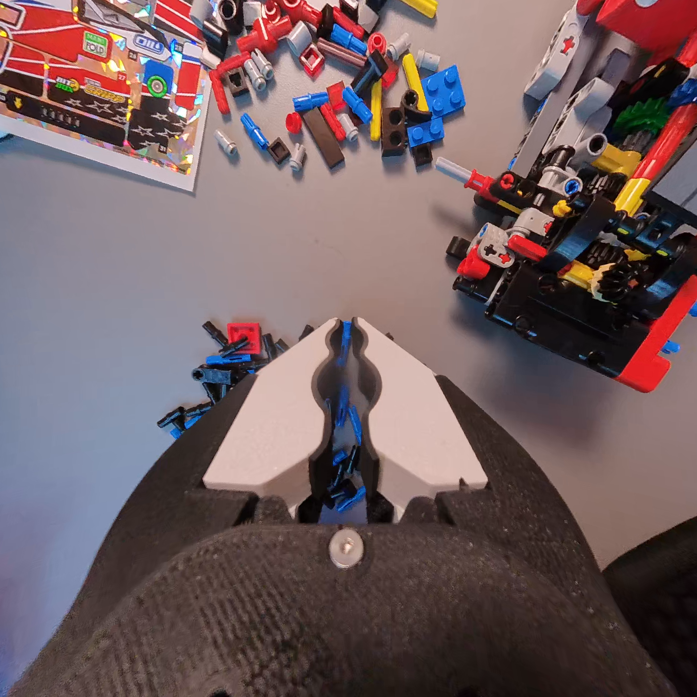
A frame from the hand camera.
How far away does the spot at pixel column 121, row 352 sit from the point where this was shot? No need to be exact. 16 cm
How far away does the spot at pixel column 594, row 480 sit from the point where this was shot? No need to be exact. 18 cm
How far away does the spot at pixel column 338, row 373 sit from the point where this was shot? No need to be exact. 16 cm
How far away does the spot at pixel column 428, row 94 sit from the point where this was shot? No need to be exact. 13 cm
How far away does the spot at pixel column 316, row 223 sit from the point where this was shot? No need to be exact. 14 cm
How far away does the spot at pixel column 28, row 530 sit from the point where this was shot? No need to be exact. 19 cm
